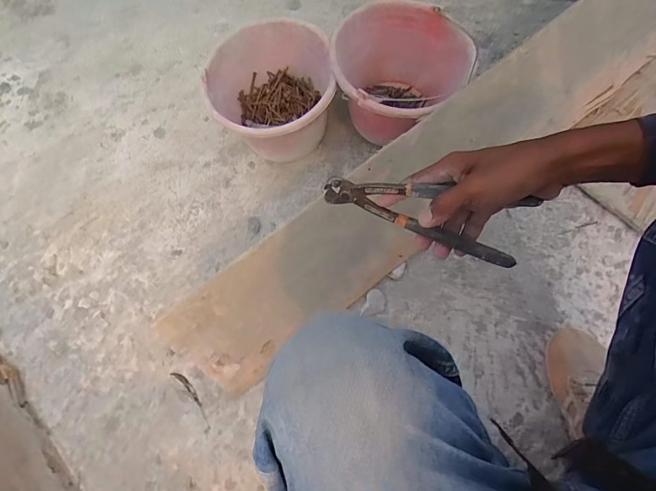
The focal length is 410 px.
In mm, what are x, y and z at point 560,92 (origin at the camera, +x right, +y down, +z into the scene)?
(416, -274, 732)

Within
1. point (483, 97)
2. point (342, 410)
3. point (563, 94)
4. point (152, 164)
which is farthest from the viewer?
point (152, 164)

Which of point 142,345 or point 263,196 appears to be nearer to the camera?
point 142,345

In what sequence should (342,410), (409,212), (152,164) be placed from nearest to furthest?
(342,410), (409,212), (152,164)

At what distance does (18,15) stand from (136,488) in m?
1.089

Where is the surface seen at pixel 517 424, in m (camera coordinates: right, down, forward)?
(0.279, 0.264, 0.604)

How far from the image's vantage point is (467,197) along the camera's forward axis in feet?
1.286

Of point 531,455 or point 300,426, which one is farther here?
point 531,455

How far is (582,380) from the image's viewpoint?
0.569 m

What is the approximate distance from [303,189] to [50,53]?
685mm

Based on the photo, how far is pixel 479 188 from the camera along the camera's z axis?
1.259 feet

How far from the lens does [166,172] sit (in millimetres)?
817

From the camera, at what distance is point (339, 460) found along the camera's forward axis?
225 mm

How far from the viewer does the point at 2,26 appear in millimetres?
972

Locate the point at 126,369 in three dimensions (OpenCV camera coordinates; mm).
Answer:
(-337, 208, 685)

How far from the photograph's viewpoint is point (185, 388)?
66.1 cm

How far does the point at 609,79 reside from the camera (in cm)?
78.2

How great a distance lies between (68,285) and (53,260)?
0.063m

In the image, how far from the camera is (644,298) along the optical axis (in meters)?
0.379

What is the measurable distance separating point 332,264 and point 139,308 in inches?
14.15

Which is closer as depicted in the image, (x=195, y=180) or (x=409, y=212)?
(x=409, y=212)

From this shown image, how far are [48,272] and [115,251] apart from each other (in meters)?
0.126

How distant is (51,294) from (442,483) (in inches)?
29.98
